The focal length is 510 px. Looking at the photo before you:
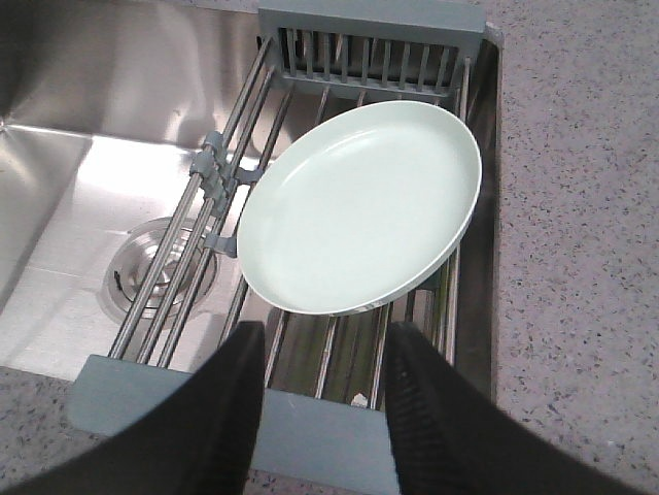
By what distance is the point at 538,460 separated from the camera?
6.6 centimetres

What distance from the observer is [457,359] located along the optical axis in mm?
274

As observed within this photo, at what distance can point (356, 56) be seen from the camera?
44.9 cm

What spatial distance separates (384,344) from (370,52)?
0.825ft

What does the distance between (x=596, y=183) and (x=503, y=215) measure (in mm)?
64

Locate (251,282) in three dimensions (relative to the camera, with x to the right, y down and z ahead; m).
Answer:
(-0.051, 0.035, 0.344)

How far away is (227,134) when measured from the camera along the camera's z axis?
0.387 m

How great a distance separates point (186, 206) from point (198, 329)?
16.8 cm

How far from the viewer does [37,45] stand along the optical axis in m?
0.527

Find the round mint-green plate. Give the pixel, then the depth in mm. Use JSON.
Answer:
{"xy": [363, 206], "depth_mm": 361}

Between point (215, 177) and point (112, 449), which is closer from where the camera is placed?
point (112, 449)

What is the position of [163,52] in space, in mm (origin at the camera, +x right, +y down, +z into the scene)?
(-160, -174, 498)

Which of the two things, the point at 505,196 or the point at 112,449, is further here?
the point at 505,196

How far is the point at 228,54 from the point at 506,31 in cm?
24.7

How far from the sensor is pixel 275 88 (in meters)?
0.466

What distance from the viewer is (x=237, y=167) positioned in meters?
0.402

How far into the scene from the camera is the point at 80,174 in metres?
0.588

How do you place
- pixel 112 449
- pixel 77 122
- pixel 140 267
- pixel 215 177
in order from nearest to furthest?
pixel 112 449, pixel 215 177, pixel 140 267, pixel 77 122
